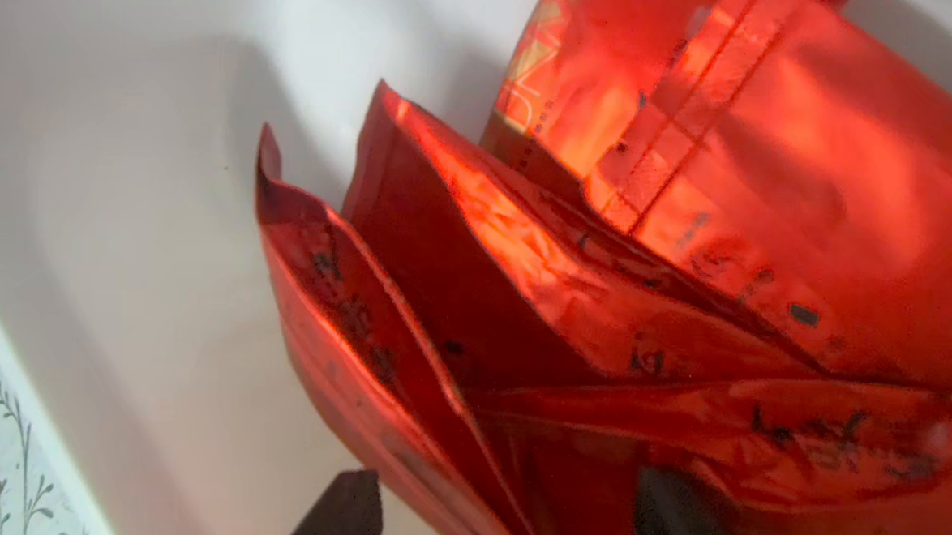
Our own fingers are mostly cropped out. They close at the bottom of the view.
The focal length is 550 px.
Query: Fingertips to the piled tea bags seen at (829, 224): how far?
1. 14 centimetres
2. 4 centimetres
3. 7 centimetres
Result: 3
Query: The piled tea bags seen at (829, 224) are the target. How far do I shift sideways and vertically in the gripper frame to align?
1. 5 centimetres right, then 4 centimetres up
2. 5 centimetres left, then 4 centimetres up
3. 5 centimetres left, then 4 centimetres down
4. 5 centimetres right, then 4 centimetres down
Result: 1
